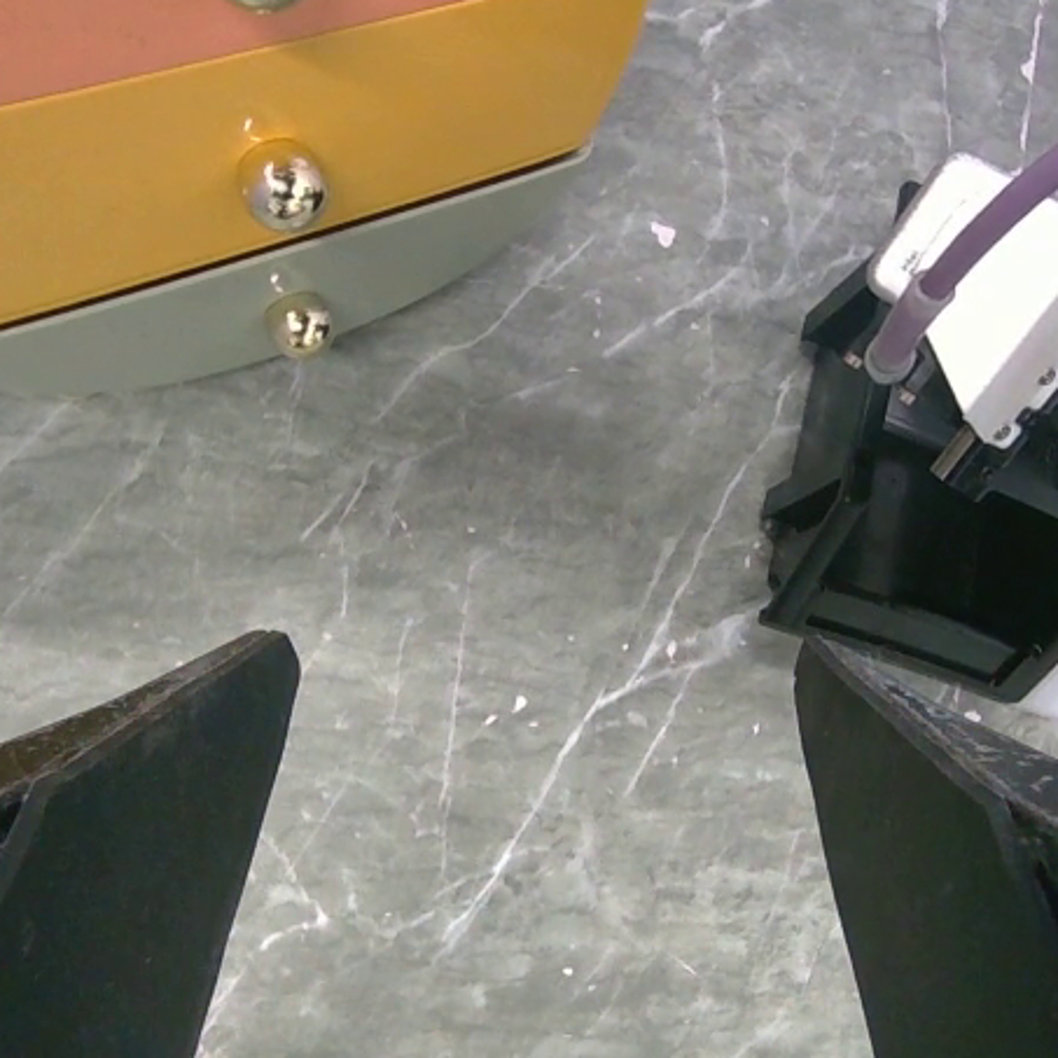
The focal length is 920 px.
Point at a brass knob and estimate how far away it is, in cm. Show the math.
Position in the image: (283, 188)
Endpoints: (249, 202), (316, 168)
Span in the image = √((316 - 249)² + (202 - 168)²) = 75 px
Real span ≈ 1.9 cm
Distance = focal length × real span / span in the image = 920 × 1.9 / 75 = 23.3 cm
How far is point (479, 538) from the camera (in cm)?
37.0
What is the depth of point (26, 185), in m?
0.204
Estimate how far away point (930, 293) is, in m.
0.219
